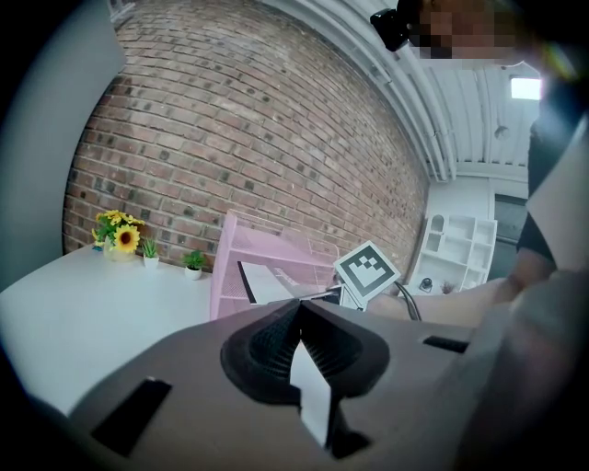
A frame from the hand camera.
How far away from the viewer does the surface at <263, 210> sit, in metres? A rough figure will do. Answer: 0.59 metres.
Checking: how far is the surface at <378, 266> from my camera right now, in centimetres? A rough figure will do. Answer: About 15 centimetres from the camera.
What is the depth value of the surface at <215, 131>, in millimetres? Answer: Close to 423 millimetres.
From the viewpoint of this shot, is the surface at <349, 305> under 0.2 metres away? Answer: yes
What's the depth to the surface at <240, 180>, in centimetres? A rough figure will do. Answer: Estimated at 52 centimetres.
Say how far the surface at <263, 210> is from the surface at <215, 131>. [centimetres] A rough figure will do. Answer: They're about 38 centimetres apart.
